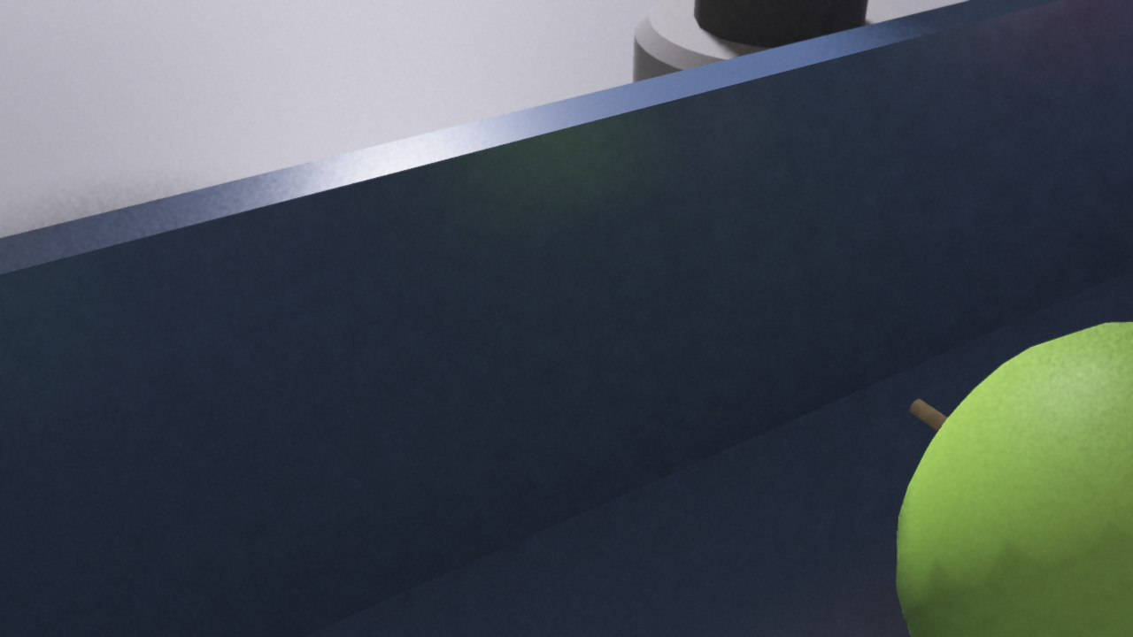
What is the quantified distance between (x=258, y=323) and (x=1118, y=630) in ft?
0.340

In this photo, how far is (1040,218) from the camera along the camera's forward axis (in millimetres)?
231

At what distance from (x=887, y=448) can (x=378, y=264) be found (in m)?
0.108

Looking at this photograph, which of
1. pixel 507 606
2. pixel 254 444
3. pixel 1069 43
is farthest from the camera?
pixel 1069 43

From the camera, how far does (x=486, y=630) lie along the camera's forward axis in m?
0.173

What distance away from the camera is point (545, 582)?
0.182 metres

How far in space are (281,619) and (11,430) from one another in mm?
54

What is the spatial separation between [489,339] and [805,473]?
71mm

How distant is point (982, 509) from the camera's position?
12.9 cm

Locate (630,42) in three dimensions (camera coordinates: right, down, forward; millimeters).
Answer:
(23, -98, 401)

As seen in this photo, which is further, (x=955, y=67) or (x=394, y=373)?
(x=955, y=67)

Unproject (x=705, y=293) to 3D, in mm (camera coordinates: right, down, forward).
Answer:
(23, -4, 186)

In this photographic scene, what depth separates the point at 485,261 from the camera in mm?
157

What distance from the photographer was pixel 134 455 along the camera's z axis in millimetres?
141

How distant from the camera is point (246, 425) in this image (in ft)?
0.487

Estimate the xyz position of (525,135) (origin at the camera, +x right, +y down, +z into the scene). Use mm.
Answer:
(-6, -24, 152)

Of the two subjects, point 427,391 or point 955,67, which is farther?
point 955,67

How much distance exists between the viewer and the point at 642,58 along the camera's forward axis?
30.9cm

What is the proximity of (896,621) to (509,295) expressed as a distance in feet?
0.257

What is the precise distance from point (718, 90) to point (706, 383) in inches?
2.14

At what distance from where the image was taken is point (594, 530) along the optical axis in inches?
7.54

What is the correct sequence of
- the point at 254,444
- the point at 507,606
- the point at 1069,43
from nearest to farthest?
the point at 254,444
the point at 507,606
the point at 1069,43
